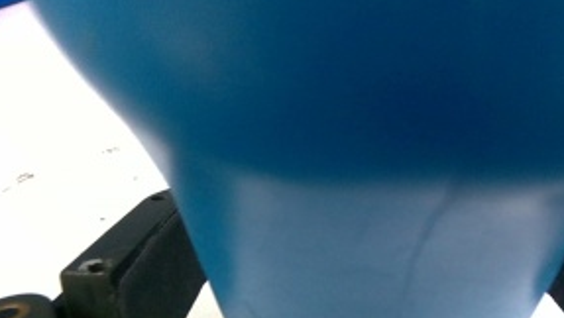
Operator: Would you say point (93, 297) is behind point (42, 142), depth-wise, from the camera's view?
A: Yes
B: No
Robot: B
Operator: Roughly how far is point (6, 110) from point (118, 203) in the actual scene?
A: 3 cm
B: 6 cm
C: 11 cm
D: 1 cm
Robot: C
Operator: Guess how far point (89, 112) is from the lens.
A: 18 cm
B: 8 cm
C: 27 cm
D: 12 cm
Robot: C
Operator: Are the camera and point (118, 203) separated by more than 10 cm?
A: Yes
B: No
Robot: A
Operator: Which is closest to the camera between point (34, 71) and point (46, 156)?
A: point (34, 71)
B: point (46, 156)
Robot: B
